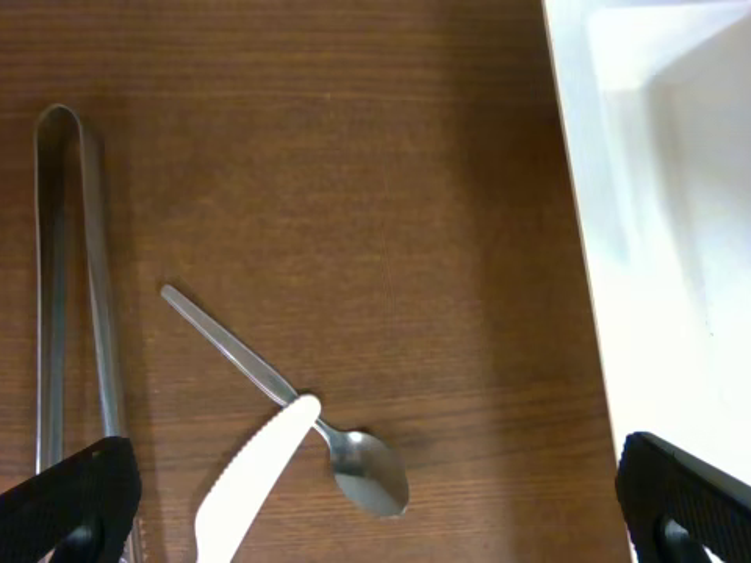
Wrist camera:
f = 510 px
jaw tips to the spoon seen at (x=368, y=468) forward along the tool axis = 3 in.
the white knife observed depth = 9 in.
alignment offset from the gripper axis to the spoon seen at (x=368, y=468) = Left: 0 in / down: 4 in.
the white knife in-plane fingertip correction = Left: 2 in / down: 4 in.
